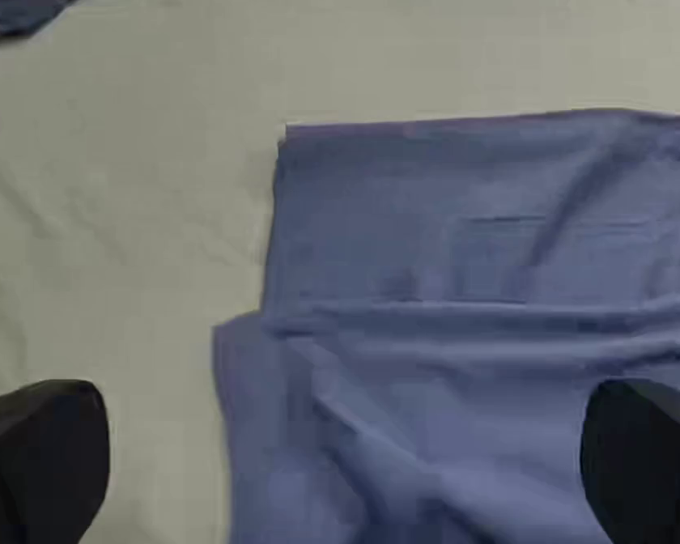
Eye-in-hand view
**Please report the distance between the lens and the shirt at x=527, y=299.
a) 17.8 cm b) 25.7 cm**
b)

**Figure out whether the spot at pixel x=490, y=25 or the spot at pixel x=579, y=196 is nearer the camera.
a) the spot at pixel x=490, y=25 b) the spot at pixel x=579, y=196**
b)

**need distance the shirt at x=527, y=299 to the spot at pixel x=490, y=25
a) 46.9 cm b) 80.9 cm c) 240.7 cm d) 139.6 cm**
a)

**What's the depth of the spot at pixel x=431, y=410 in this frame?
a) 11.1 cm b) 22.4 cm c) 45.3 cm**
b)

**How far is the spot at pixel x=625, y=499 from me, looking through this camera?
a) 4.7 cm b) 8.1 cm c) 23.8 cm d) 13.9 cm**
b)

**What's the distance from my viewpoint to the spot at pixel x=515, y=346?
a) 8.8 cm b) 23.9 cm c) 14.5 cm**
b)

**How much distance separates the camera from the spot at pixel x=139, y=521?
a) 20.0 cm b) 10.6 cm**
a)

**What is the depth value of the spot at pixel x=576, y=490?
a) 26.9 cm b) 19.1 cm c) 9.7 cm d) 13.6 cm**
b)

